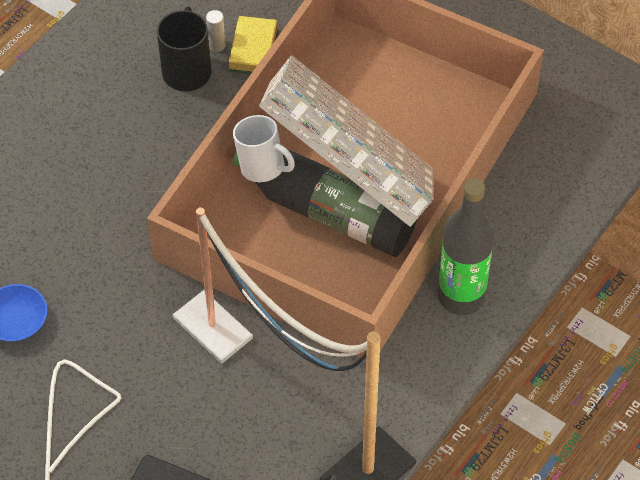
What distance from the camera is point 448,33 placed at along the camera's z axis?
3.026m

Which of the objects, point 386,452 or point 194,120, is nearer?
point 386,452

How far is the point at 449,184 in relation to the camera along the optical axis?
294.8 cm

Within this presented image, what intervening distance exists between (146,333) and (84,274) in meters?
0.152

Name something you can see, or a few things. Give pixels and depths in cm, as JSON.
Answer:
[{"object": "bowl", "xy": [20, 312], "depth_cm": 281.6}, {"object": "mug", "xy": [260, 149], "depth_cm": 278.6}]

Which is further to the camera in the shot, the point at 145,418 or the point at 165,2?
the point at 165,2

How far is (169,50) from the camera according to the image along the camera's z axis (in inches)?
117.10

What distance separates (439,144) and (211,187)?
39.0 cm

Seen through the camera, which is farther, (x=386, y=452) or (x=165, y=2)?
(x=165, y=2)

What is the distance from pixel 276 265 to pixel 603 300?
0.936m

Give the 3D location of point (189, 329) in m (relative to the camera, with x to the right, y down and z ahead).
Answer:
(-0.204, 0.140, 2.787)

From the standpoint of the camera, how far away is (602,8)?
3.045 m

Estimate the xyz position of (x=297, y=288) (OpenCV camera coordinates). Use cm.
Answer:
(-3.4, 7.3, 270.3)

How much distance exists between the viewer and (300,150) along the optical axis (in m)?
2.987

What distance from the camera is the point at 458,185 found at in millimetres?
2805

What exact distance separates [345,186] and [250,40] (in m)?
0.391

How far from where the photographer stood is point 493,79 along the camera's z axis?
10.044 feet

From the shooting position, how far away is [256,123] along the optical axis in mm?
2837
